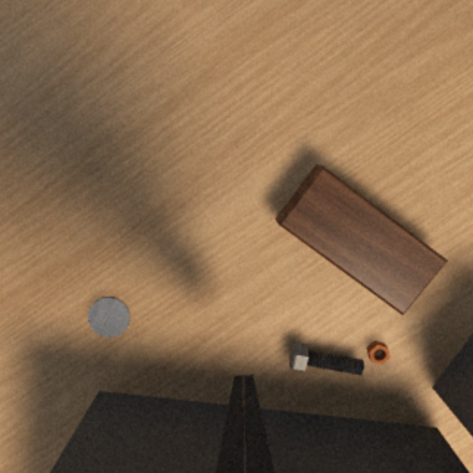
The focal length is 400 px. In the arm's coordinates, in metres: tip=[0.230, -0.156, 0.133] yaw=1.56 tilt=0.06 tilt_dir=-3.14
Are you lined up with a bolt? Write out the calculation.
Bolt: pixel (323, 360)
Where the gripper would land: (243, 332)
Error right in the picture ≈ 0.039 m
Error up in the picture ≈ -0.011 m
Picture right, in the arm's axes = (cos(yaw), sin(yaw)) = (cos(1.56), sin(1.56)) = (0.011, 1.000)
Picture up, in the arm's axes = (-sin(yaw), cos(yaw)) = (-1.000, 0.011)
Move = error right * picture right + error up * picture up = 0.039 * (0.011, 1.000) + (-0.011) * (-1.000, 0.011) = (0.011, 0.039) m
Target = tip + move = (0.230, -0.156) + (0.011, 0.039) = (0.241, -0.117) m
Distance to move = sqrt(0.011^2 + 0.039^2) = 0.041 m
Lined up (within 0.02 m)? 0.041 >= 0.02, so no
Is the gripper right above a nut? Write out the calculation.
Nut: pixel (382, 356)
Where the gripper would land: (243, 332)
Error right in the picture ≈ 0.071 m
Error up in the picture ≈ -0.012 m
Picture right, in the arm's axes = (cos(yaw), sin(yaw)) = (cos(1.56), sin(1.56)) = (0.011, 1.000)
Picture up, in the arm's axes = (-sin(yaw), cos(yaw)) = (-1.000, 0.011)
Move = error right * picture right + error up * picture up = 0.071 * (0.011, 1.000) + (-0.012) * (-1.000, 0.011) = (0.013, 0.071) m
Target = tip + move = (0.230, -0.156) + (0.013, 0.071) = (0.243, -0.085) m
Distance to move = sqrt(0.013^2 + 0.071^2) = 0.072 m
Lined up (within 0.02 m)? 0.072 >= 0.02, so no
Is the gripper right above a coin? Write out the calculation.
Coin: pixel (109, 316)
Where the gripper would land: (243, 332)
Error right in the picture ≈ -0.067 m
Error up in the picture ≈ 0.011 m
Picture right, in the arm's axes = (cos(yaw), sin(yaw)) = (cos(1.56), sin(1.56)) = (0.011, 1.000)
Picture up, in the arm's axes = (-sin(yaw), cos(yaw)) = (-1.000, 0.011)
Move = error right * picture right + error up * picture up = -0.067 * (0.011, 1.000) + 0.011 * (-1.000, 0.011) = (-0.012, -0.067) m
Target = tip + move = (0.230, -0.156) + (-0.012, -0.067) = (0.218, -0.223) m
Distance to move = sqrt((-0.012)^2 + (-0.067)^2) = 0.068 m
Lined up (within 0.02 m)? 0.068 >= 0.02, so no
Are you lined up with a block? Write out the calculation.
Block: pixel (360, 240)
Where the gripper would land: (243, 332)
Error right in the picture ≈ 0.053 m
Error up in the picture ≈ 0.052 m
Picture right, in the arm's axes = (cos(yaw), sin(yaw)) = (cos(1.56), sin(1.56)) = (0.011, 1.000)
Picture up, in the arm's axes = (-sin(yaw), cos(yaw)) = (-1.000, 0.011)
Move = error right * picture right + error up * picture up = 0.053 * (0.011, 1.000) + 0.052 * (-1.000, 0.011) = (-0.051, 0.054) m
Target = tip + move = (0.230, -0.156) + (-0.051, 0.054) = (0.179, -0.102) m
Distance to move = sqrt((-0.051)^2 + 0.054^2) = 0.074 m
Lined up (within 0.02 m)? 0.074 >= 0.02, so no
